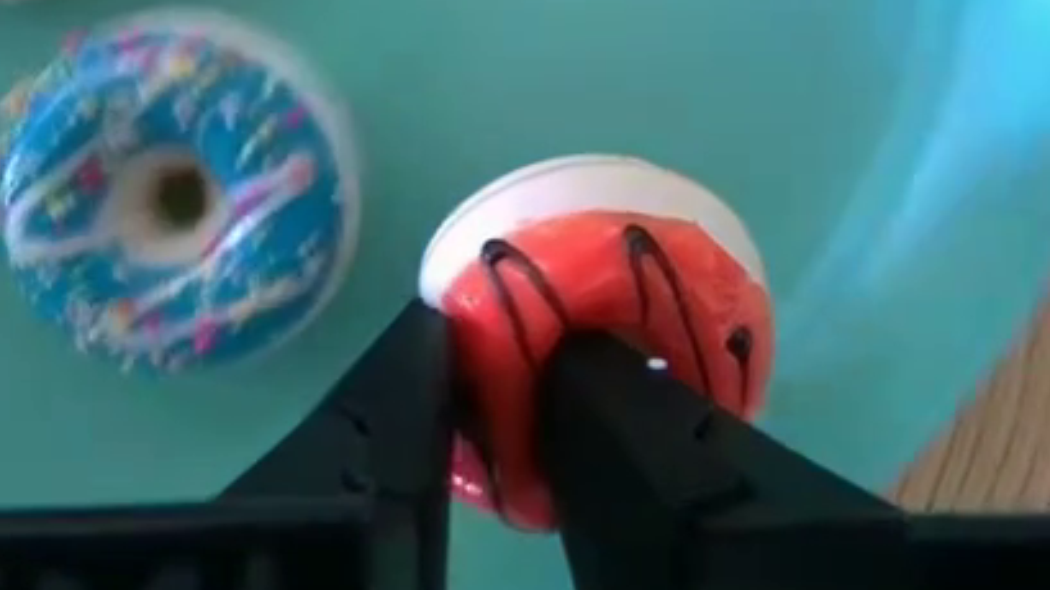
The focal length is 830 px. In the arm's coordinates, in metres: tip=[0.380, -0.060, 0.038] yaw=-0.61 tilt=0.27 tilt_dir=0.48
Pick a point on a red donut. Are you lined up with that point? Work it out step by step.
Red donut: pixel (609, 301)
Spot straight below the gripper: (505, 340)
Offset right in the image ≈ 0.009 m
Offset up in the image ≈ 0.009 m
Image right, in the arm's axes = (cos(yaw), sin(yaw)) = (cos(-0.61), sin(-0.61)) = (0.820, -0.573)
Image up, in the arm's axes = (-sin(yaw), cos(yaw)) = (0.573, 0.820)
Move = offset right * image right + offset up * image up = 0.009 * (0.820, -0.573) + 0.009 * (0.573, 0.820) = (0.013, 0.002) m
Goal = tip + move = (0.380, -0.060) + (0.013, 0.002) = (0.393, -0.058) m
Length of the move = sqrt(0.013^2 + 0.002^2) = 0.013 m
Lined up (within 0.02 m)? 0.013 < 0.02, so yes
